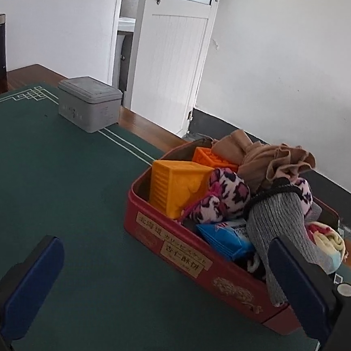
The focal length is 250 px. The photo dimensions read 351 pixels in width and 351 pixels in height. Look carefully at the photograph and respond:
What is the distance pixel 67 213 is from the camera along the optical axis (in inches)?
11.18

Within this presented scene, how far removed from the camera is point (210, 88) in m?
1.679

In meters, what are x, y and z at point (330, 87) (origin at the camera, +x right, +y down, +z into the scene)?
(0.925, -0.507, 1.209)

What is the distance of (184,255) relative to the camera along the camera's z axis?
0.248 m

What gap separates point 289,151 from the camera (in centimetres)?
22.0

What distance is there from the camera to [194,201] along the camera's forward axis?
25.5 centimetres

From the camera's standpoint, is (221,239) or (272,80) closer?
(221,239)

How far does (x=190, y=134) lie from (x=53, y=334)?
6.102 feet

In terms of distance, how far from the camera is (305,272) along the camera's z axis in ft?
0.262

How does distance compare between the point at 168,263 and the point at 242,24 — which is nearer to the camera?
the point at 168,263

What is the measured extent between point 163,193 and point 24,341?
20.9 cm

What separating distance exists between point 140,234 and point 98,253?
52 millimetres

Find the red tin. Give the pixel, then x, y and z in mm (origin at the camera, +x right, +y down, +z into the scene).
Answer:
[183, 244], at (8, 68, 241)

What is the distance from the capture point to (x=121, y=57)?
1057 millimetres

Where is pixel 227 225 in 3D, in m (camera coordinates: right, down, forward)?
(0.048, 0.046, 0.222)

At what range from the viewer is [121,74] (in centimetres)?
104.8

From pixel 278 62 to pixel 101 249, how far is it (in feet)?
4.906

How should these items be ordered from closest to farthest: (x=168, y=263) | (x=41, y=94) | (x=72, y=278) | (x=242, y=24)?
(x=72, y=278) → (x=168, y=263) → (x=41, y=94) → (x=242, y=24)
